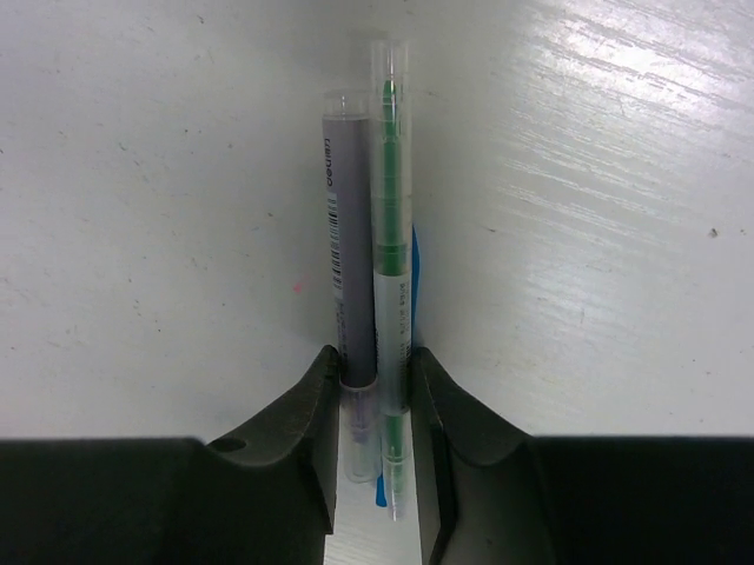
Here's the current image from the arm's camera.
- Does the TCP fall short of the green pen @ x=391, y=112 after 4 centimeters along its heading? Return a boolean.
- false
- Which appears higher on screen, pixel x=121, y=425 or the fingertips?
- the fingertips
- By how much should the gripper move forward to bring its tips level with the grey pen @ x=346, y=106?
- about 2.6 centimeters
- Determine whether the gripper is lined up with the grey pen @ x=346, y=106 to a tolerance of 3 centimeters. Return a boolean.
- false
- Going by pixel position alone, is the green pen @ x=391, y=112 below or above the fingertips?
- above
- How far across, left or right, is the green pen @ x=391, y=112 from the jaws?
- right by 0.4 centimeters
